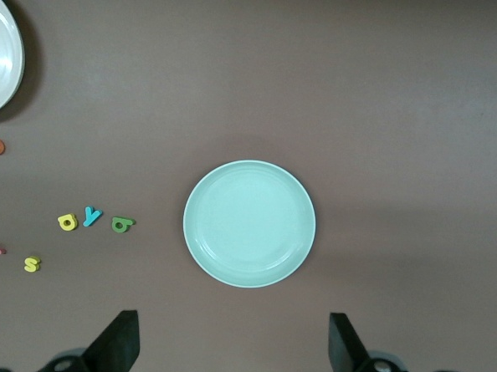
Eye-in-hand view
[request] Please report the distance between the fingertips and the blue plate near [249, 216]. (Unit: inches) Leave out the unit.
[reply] 13.6
